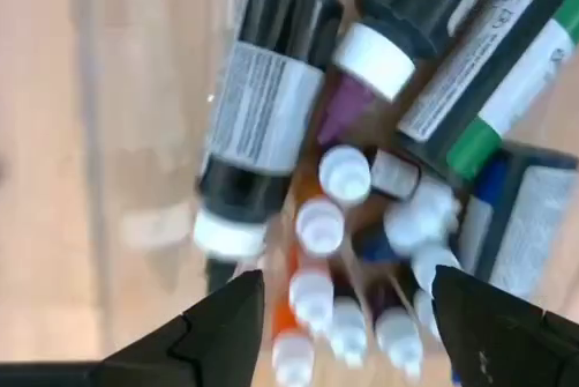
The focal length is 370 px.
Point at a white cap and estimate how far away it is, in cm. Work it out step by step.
Location: (368, 57)
Edge pixels: (343, 40), (406, 82)
Size in the image = √((406 − 343)² + (82 − 40)²) = 76 px
Physical size ≈ 2.5 cm
Depth = focal length × physical size ÷ size in the image = 370 × 2.5 ÷ 76 = 12.2 cm
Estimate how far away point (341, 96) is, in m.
0.12
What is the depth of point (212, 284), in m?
0.15
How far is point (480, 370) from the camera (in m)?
0.08
